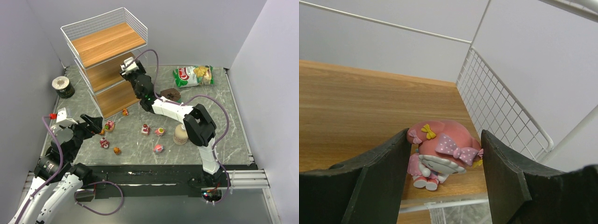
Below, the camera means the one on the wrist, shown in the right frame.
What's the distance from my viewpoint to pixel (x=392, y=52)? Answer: ~25.4 cm
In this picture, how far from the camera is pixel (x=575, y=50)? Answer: ~12.7 cm
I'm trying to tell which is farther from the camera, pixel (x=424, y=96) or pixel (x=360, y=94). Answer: pixel (x=424, y=96)
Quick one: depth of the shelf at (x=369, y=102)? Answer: ~20.9 cm
